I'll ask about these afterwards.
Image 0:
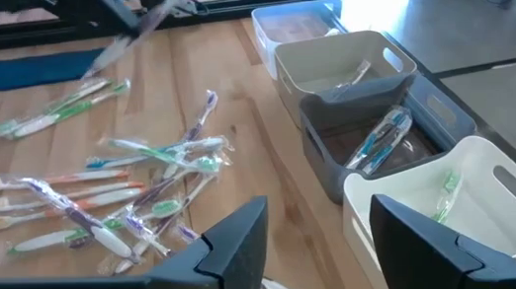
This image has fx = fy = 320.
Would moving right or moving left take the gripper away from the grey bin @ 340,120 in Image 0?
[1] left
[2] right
[1] left
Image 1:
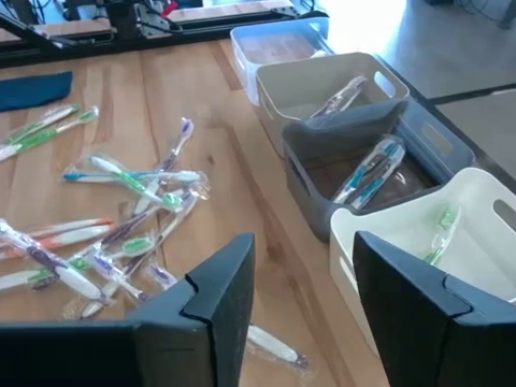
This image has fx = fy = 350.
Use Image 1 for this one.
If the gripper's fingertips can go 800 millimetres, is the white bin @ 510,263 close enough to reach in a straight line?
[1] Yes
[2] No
[1] Yes
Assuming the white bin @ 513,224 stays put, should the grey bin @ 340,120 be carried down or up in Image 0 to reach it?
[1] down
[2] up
[1] down
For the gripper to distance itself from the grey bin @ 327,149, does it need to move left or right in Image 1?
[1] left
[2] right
[1] left
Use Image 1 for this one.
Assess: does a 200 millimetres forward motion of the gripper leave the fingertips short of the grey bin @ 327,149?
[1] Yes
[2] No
[1] Yes
